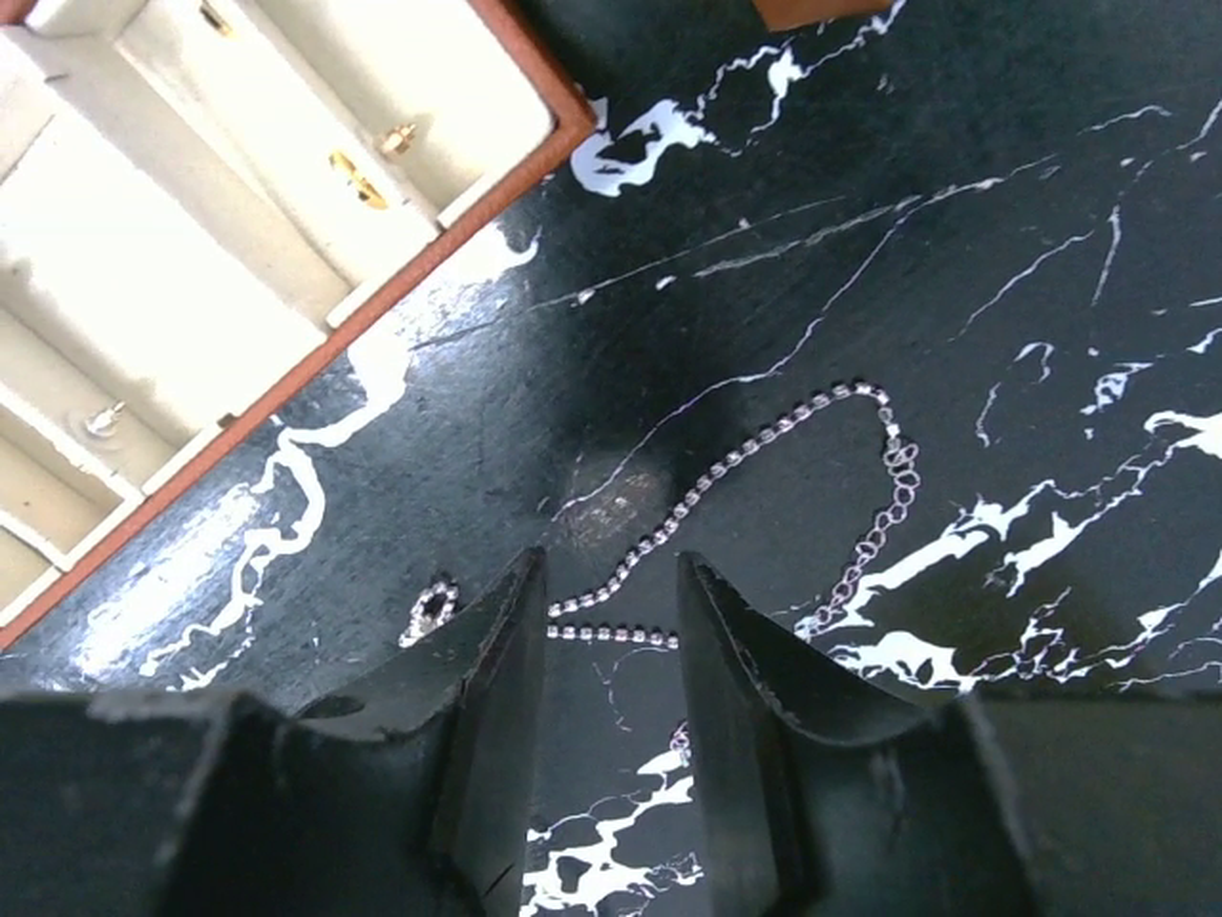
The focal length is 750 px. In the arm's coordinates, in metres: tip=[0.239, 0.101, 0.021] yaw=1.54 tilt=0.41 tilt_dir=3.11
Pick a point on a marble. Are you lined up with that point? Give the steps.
Marble: at (948, 201)
Where the gripper would land: (610, 527)
Offset right in the picture ≈ 0.060 m
Offset up in the picture ≈ 0.067 m
Picture right, in the arm's axes = (cos(yaw), sin(yaw)) = (cos(1.54), sin(1.54)) = (0.031, 1.000)
Picture up, in the arm's axes = (-sin(yaw), cos(yaw)) = (-1.000, 0.031)
Move = offset right * picture right + offset up * picture up = 0.060 * (0.031, 1.000) + 0.067 * (-1.000, 0.031) = (-0.065, 0.062) m
Goal = tip + move = (0.239, 0.101) + (-0.065, 0.062) = (0.174, 0.163) m
Distance to move = sqrt((-0.065)^2 + 0.062^2) = 0.090 m
Lined up (within 0.02 m)? 0.090 >= 0.02, so no
